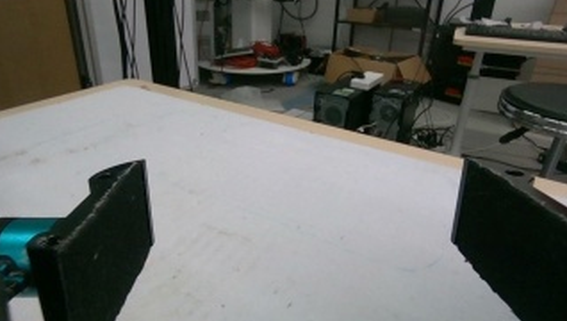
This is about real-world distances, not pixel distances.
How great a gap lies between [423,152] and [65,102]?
55.7 centimetres

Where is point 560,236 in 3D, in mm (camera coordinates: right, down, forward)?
(49, 14, 71)

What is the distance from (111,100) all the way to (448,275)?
0.565 meters

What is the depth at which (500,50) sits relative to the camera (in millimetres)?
1304

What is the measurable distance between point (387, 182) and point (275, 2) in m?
3.244

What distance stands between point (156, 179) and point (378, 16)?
3.005 metres

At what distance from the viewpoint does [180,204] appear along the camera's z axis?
1.212 ft

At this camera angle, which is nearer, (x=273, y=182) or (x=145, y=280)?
(x=145, y=280)

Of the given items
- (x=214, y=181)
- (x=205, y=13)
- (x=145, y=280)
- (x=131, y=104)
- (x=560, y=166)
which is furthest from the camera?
(x=205, y=13)

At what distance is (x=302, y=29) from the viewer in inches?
137.41

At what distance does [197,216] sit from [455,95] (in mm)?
2805

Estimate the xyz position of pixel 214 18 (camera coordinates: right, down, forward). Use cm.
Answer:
(-56.4, -116.1, 315.9)

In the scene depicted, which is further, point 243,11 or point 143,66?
point 243,11

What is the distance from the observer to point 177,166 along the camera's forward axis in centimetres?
43.6

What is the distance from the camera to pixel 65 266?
6.0 cm

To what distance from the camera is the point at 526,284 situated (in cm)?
8.0

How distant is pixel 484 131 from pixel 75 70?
7.659 ft

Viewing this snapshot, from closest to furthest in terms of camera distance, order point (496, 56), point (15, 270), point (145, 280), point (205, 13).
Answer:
1. point (15, 270)
2. point (145, 280)
3. point (496, 56)
4. point (205, 13)

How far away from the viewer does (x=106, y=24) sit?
1891 millimetres

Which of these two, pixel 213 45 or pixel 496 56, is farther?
pixel 213 45

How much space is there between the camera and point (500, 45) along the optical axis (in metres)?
1.286

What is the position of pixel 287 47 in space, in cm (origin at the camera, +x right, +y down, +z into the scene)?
(3.5, -97.2, 334.9)

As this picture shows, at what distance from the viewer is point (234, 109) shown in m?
0.657
